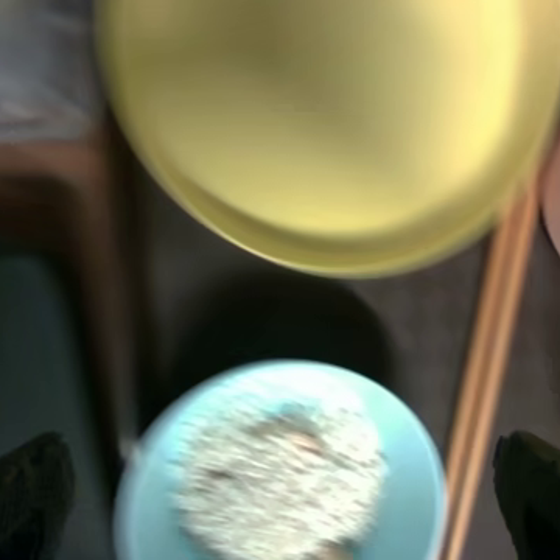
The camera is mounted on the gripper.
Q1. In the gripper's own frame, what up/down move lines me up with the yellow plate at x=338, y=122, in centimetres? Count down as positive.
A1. -3.7

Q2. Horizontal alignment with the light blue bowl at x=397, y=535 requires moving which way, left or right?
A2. right

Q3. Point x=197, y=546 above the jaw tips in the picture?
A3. no

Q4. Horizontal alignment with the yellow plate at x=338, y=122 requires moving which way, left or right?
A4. right

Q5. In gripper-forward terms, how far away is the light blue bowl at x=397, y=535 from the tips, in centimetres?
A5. 8.0

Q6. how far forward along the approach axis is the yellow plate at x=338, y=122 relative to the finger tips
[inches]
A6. 6.3

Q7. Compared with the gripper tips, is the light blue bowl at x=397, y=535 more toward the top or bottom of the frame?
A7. bottom

